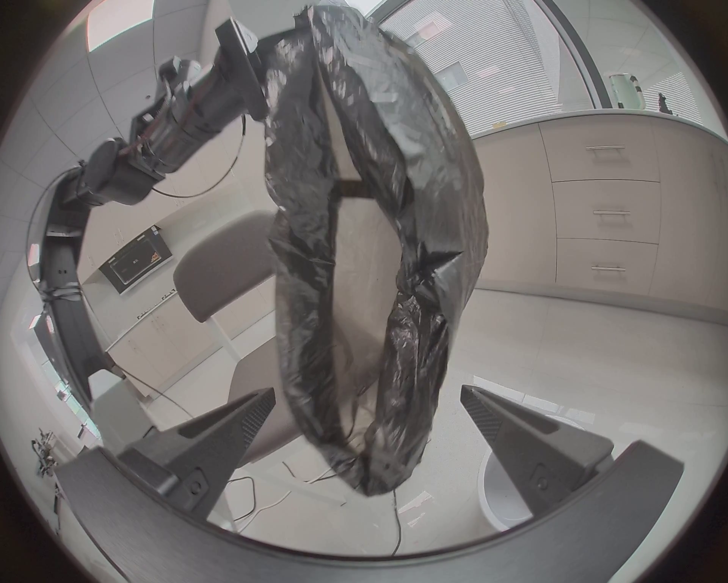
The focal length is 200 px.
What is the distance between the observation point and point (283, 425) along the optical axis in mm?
268

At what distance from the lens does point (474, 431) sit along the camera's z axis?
47.8cm

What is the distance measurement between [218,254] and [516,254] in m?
1.139

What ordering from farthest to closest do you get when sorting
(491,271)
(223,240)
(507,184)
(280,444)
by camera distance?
(491,271)
(507,184)
(223,240)
(280,444)

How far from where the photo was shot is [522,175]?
55.4cm

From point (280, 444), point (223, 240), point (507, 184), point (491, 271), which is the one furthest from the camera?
point (491, 271)

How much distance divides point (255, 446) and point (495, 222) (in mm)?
1073

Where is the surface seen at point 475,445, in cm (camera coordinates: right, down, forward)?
(33.1, 45.5, 43.7)

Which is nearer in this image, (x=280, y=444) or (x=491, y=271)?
(x=280, y=444)

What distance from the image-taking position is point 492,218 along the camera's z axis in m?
0.748

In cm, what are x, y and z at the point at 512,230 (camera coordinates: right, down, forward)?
(64.7, -26.3, 70.5)

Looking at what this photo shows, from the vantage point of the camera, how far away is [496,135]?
1.739 ft

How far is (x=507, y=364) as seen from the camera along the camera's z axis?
0.612m

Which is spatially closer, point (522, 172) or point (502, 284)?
point (522, 172)

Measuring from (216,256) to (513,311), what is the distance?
1206mm

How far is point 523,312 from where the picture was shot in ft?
2.532

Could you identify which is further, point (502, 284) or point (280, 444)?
point (502, 284)

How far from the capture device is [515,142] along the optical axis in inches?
19.52

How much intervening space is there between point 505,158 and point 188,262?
112.6 cm

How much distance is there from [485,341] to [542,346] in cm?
23.8

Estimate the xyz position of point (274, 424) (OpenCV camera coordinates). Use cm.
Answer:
(-14.9, 22.1, 27.2)

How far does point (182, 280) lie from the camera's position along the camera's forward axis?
0.424m

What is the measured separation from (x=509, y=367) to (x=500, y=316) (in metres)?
0.300
